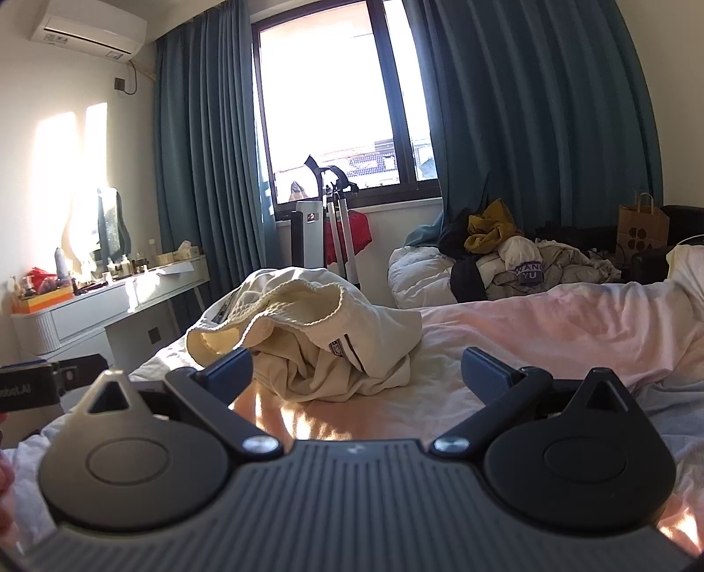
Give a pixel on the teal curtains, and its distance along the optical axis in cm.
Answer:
(528, 110), 146.8 cm

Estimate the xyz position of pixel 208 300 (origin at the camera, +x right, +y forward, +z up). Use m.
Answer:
(-1.030, 2.086, -0.164)

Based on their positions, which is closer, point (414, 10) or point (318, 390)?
point (318, 390)

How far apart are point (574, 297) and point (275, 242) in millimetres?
1776

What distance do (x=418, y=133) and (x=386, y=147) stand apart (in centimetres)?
22.4

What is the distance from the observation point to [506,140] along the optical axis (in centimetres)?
153.8

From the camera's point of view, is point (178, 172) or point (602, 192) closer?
point (602, 192)

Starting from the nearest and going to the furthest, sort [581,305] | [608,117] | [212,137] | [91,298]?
1. [581,305]
2. [91,298]
3. [608,117]
4. [212,137]

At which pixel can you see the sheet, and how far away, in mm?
(506,321), 526 mm

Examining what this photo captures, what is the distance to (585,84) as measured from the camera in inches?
53.55

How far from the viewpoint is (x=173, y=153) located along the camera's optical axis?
1.968 metres

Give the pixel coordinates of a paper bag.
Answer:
(643, 227)

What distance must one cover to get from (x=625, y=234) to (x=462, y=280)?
99.0 cm

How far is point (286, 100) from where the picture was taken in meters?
1.975

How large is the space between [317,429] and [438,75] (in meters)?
1.739

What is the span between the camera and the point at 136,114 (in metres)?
1.838

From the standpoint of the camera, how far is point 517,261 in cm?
105.3

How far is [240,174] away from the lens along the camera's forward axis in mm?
1891

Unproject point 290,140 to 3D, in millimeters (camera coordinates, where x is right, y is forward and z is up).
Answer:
(-452, 2028, 906)

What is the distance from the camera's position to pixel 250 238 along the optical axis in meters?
1.969
